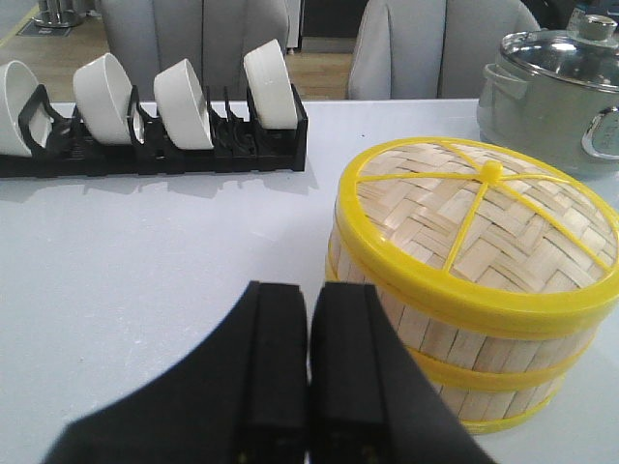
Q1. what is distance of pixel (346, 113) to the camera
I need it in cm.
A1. ~81.7 centimetres

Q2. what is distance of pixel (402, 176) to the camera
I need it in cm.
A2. ~37.7 centimetres

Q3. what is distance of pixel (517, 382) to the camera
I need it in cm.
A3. ~33.4 centimetres

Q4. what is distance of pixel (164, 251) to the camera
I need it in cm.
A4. ~50.2 centimetres

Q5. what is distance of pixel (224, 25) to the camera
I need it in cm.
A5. ~132.7 centimetres

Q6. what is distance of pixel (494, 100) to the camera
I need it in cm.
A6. ~70.8 centimetres

